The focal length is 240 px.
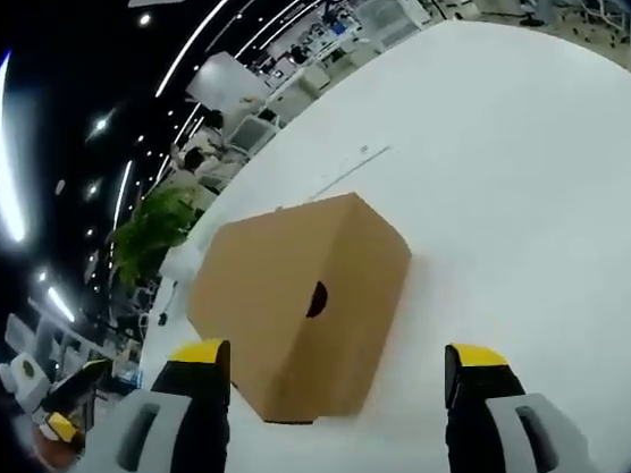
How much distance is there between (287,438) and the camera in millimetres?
195

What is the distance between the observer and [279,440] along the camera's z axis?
0.193 m

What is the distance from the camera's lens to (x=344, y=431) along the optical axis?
0.195 meters

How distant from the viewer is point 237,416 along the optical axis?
8.55 inches

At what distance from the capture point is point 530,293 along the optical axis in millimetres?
167

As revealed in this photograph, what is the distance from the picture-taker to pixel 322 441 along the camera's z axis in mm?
189

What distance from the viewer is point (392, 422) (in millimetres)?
191

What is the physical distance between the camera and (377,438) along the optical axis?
18.2cm
